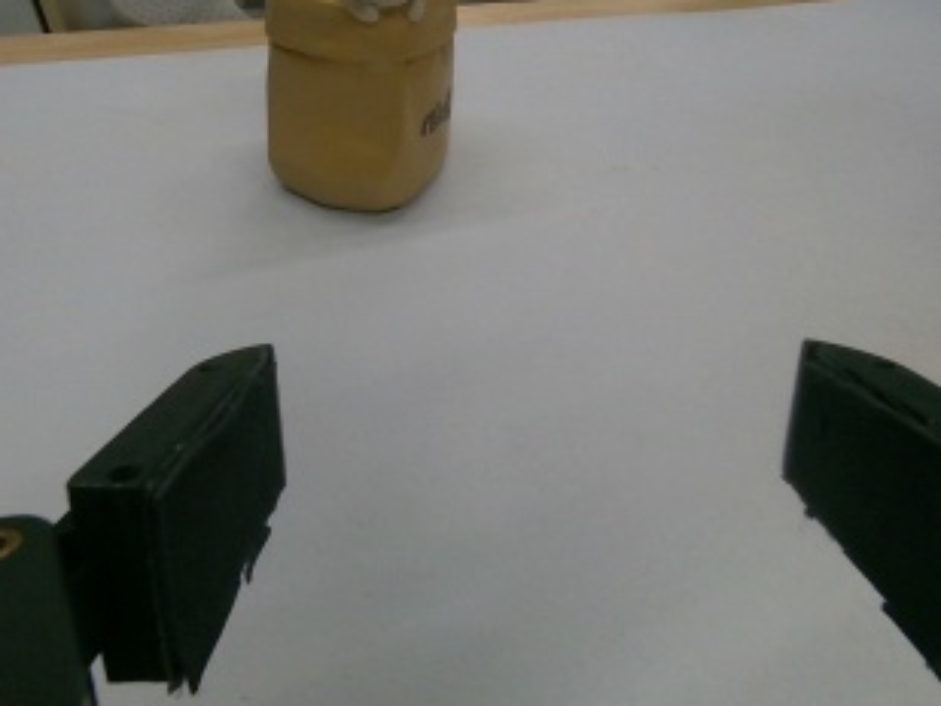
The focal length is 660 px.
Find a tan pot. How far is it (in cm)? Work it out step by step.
Position in the image: (360, 74)
Edges: (360, 22), (360, 208)
Span in pixels = 208 − 22 = 186 px
Actual span ≈ 6.8 cm
Distance from the camera = focal length × actual span / span in pixels = 660 × 6.8 / 186 = 24.1 cm
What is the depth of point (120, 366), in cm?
20.2
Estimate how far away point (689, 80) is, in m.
0.389
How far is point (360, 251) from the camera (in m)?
0.251
